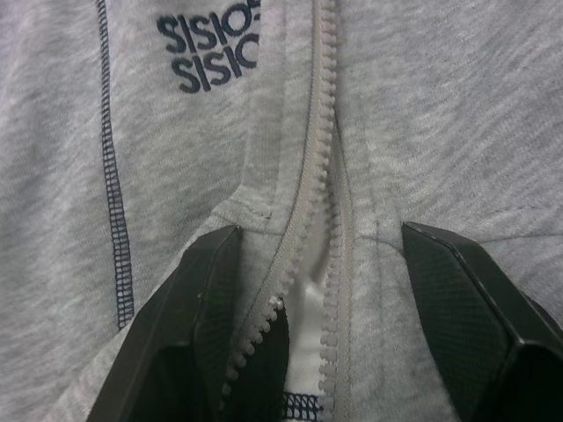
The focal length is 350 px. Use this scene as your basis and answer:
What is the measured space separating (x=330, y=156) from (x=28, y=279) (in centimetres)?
9.8

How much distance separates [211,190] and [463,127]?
0.252 ft

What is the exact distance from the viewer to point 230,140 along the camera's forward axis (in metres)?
0.106

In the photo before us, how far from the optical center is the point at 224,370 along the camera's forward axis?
0.251 ft

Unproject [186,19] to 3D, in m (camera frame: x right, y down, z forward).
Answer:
(-0.030, -0.062, 0.110)

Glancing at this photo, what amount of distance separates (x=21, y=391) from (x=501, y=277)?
12.4 cm

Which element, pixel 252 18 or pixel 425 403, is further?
pixel 252 18

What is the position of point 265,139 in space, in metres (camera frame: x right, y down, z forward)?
(-0.005, -0.021, 0.101)

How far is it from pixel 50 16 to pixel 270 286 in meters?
0.126

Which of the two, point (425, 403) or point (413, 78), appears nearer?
point (425, 403)

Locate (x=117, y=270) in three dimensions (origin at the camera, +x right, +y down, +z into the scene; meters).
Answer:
(-0.048, 0.017, 0.100)

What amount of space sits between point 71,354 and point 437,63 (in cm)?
13.6

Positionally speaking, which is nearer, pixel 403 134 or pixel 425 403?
pixel 425 403

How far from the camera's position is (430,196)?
0.099 meters

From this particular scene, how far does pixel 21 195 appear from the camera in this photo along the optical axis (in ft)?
0.362

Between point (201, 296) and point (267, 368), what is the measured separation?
0.117ft

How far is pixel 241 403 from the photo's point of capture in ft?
0.270

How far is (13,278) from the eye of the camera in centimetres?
10.4

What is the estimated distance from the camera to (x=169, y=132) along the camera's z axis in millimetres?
106

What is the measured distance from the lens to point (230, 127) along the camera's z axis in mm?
107

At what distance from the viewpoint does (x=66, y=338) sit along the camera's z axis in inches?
3.80
